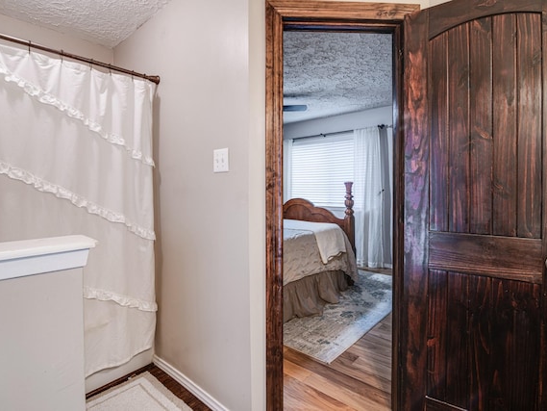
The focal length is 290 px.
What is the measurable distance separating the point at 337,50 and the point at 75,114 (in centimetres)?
215

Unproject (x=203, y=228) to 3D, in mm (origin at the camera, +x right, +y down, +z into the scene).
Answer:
(-383, 126, 1569)

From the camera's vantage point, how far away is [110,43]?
220 centimetres

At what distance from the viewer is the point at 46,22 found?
1.93 metres

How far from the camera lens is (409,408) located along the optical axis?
1.42m

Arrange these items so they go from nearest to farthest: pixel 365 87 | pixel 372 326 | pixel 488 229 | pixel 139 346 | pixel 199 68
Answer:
pixel 488 229
pixel 199 68
pixel 139 346
pixel 372 326
pixel 365 87

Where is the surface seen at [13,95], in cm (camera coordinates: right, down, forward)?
(-128, -54, 142)

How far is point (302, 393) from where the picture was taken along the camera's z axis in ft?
5.56

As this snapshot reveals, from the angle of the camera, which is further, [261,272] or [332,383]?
[332,383]

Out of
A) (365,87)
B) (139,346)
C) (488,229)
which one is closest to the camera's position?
(488,229)

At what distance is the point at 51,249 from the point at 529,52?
5.81ft

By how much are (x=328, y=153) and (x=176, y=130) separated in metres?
3.57

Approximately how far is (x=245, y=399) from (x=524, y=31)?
199cm

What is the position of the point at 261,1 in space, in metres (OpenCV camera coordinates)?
(-0.06, -0.95, 1.35)

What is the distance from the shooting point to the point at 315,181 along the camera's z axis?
201 inches

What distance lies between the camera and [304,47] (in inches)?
101

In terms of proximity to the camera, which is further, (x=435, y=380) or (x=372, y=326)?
(x=372, y=326)

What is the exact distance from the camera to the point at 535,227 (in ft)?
3.78

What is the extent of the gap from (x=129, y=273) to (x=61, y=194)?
583 millimetres

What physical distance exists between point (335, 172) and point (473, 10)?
3633mm

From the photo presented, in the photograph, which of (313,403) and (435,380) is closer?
(435,380)

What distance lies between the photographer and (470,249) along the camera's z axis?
127 cm

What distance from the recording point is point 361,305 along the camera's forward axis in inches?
116
